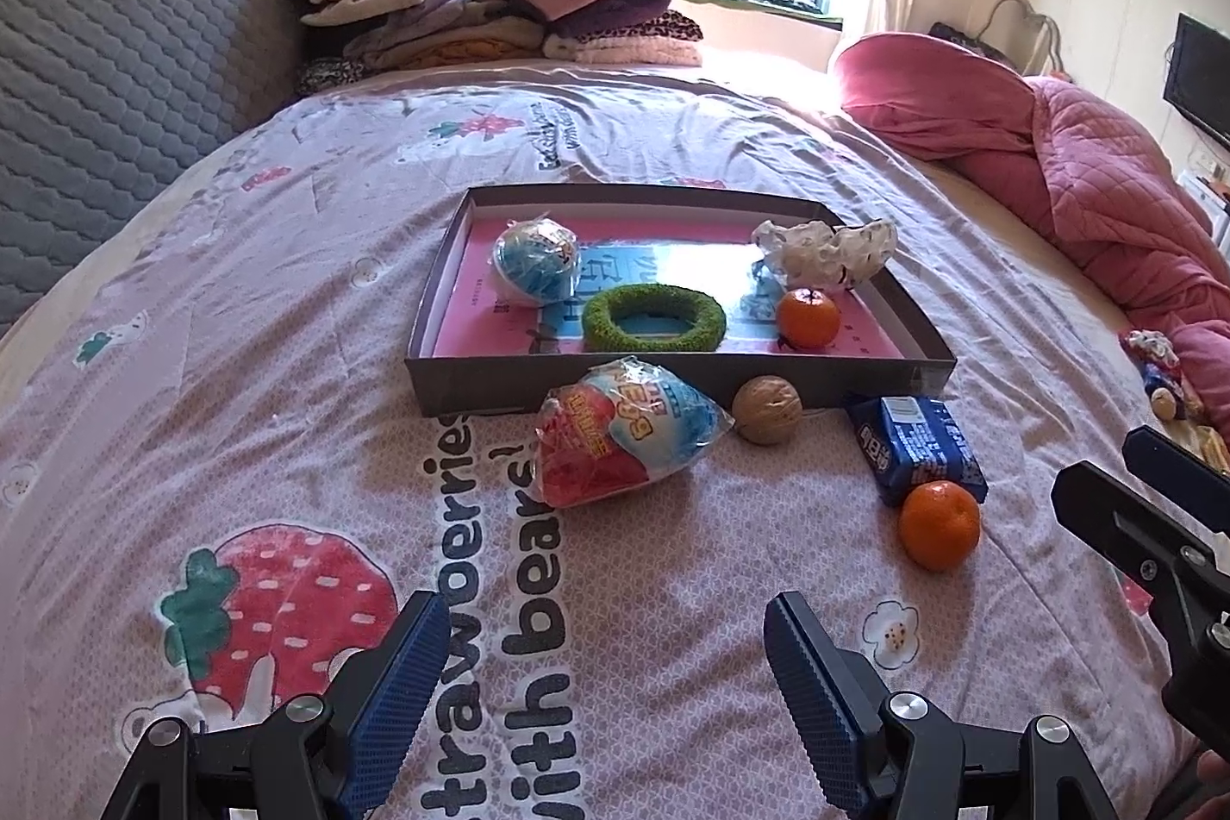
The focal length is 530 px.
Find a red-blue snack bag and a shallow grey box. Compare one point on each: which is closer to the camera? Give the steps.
Red-blue snack bag: at (618, 430), depth: about 19.3 cm
Shallow grey box: at (493, 384), depth: about 24.3 cm
Compare the depths: 19.3 < 24.3
Answer: red-blue snack bag
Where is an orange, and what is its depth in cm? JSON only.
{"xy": [939, 523], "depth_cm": 19.4}
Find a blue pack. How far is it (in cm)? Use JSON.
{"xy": [910, 438], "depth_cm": 22.9}
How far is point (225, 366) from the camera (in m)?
0.260
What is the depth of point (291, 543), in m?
0.192
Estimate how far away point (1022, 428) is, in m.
0.273
